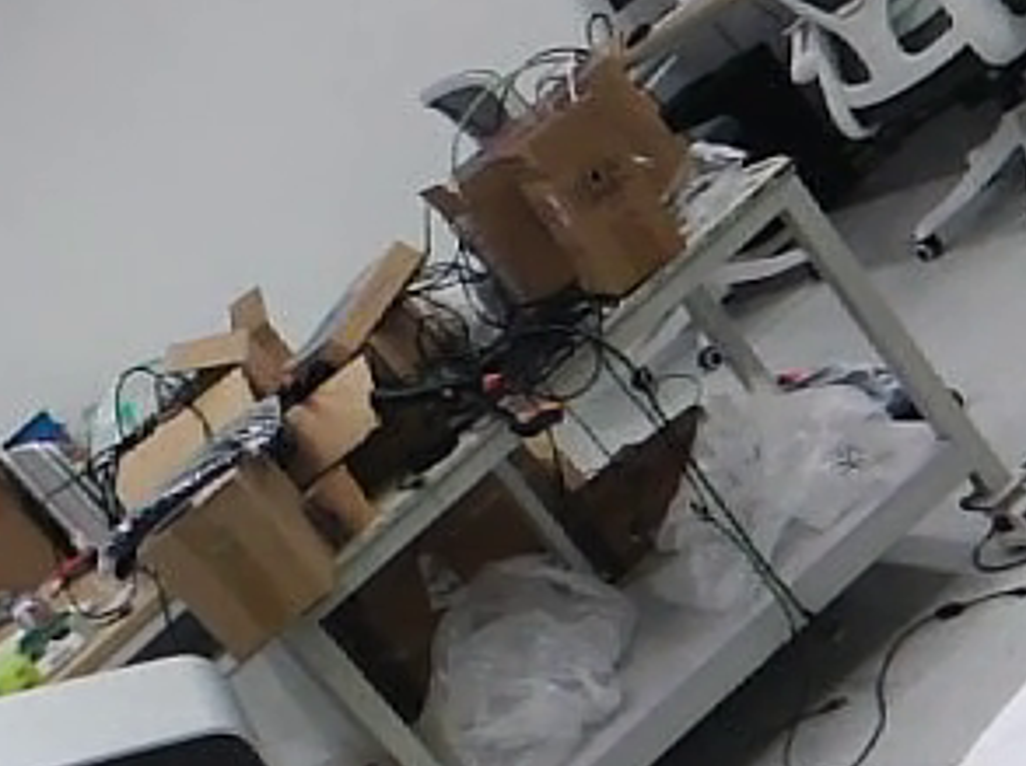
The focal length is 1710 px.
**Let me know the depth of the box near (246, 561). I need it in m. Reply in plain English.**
Approximately 2.27 m.

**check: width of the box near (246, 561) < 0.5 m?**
Yes

